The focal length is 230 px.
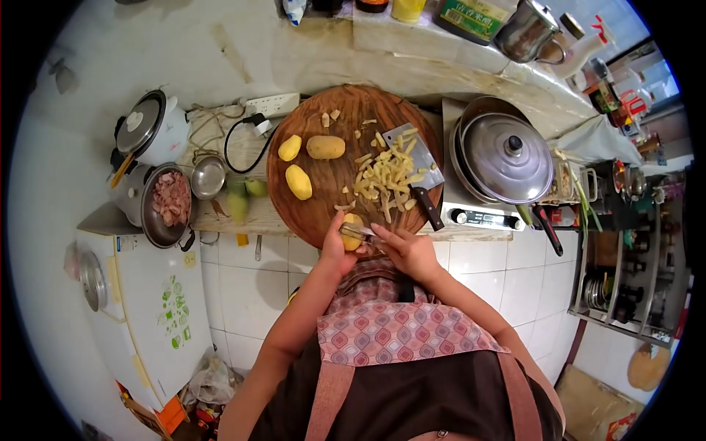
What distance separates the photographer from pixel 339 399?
0.158 meters

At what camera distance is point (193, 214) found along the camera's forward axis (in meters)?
0.595

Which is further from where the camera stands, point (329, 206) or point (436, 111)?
point (436, 111)

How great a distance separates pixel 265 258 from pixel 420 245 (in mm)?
1093

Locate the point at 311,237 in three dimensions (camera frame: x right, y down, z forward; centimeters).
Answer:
(-10.5, 5.0, 55.8)

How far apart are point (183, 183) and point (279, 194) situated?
35.8 centimetres

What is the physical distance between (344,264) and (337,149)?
0.893ft

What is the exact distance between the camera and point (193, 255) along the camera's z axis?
1.108m

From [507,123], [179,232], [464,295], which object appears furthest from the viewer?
[179,232]

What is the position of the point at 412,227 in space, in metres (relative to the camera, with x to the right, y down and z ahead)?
(0.146, 0.024, 0.561)

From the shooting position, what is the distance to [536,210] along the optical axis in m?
0.480

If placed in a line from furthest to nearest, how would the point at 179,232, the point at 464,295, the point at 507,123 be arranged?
the point at 179,232 > the point at 507,123 > the point at 464,295

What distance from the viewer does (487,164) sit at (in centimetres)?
52.7

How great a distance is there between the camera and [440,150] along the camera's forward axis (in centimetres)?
58.0

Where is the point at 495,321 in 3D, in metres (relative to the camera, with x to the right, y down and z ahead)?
(0.261, 0.192, 0.327)

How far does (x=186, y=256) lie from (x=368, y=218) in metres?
1.153

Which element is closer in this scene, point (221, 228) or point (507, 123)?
point (507, 123)

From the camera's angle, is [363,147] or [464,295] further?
[363,147]

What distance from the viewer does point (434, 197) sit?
0.565 meters

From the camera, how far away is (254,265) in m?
1.285

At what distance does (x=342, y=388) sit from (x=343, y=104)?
61.3cm

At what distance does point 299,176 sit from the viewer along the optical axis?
522mm

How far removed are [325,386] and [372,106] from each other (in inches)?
24.03
